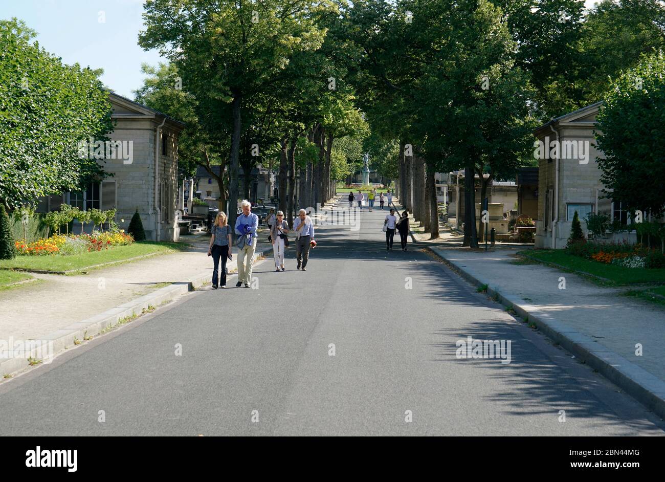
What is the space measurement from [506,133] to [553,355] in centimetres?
2273

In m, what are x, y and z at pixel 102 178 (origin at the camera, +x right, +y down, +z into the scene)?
(-10.38, -2.83, 33.56)

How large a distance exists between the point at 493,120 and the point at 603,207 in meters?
7.22

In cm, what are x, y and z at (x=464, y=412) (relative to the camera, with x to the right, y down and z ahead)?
(117, 152, 661)

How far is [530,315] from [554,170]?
2353 centimetres

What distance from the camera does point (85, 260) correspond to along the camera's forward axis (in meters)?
20.4

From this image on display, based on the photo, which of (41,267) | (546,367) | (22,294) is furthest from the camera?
(41,267)

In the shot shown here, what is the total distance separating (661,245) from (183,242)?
20.5 metres

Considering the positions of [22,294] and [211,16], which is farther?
[211,16]

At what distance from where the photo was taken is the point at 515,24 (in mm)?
34938

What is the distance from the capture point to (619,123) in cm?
2267

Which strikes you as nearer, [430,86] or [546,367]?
[546,367]

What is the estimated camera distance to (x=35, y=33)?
6112 cm

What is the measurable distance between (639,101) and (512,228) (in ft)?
65.7

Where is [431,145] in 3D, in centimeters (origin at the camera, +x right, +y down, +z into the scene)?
(428, -415, 3216)

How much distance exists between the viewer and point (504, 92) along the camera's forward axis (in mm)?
30453

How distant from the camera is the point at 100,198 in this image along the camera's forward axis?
111 ft

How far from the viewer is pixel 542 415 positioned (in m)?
6.59

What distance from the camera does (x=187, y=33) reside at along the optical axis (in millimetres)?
34062

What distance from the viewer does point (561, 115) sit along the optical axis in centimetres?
3459

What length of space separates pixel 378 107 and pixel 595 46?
15123mm

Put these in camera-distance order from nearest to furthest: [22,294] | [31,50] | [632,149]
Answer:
[22,294]
[632,149]
[31,50]

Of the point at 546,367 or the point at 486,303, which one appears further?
the point at 486,303
